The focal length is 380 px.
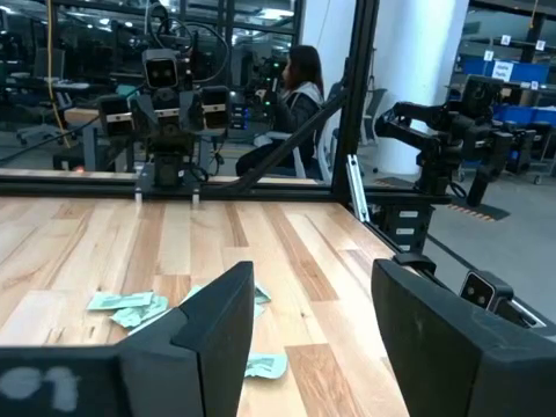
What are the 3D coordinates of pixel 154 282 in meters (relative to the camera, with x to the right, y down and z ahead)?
(-0.149, 0.089, 0.454)

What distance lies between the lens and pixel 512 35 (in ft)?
14.312

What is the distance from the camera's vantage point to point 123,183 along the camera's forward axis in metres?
0.776

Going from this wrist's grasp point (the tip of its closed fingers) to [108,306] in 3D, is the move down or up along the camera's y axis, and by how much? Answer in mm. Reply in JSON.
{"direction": "down", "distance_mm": 83}

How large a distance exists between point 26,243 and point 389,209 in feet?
2.349

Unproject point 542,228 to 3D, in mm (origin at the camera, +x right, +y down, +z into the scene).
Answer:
(2505, 191, 3480)

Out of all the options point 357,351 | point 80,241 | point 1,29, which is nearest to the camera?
point 357,351

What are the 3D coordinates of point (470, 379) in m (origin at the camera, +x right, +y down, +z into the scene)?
(0.032, 0.028, 0.060)

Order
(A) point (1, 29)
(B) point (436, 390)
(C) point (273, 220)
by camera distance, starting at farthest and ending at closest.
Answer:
(A) point (1, 29) → (C) point (273, 220) → (B) point (436, 390)

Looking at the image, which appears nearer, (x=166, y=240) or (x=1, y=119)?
(x=166, y=240)

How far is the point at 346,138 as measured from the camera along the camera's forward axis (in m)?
0.826

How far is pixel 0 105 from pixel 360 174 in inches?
173.92

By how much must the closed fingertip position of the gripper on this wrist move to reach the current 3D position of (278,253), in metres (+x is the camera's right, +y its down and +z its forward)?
(-0.011, 0.047, 0.461)

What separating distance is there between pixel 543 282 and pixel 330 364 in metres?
2.767

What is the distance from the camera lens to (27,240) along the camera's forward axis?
1.759 ft

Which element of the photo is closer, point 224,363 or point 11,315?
point 224,363

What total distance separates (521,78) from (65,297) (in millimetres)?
5196

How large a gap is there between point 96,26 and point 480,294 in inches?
174.68

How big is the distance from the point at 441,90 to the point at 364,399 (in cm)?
471.7

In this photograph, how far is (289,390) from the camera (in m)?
0.309

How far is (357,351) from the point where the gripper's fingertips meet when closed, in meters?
0.286

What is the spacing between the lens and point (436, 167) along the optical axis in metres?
0.889

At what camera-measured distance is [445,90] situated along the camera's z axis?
442.1cm

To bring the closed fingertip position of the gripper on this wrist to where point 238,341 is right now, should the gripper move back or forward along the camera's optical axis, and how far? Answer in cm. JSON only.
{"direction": "back", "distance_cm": 2.6}

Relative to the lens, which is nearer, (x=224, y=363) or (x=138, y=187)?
(x=224, y=363)

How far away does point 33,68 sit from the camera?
3.923 meters

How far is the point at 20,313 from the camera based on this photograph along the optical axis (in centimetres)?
37.6
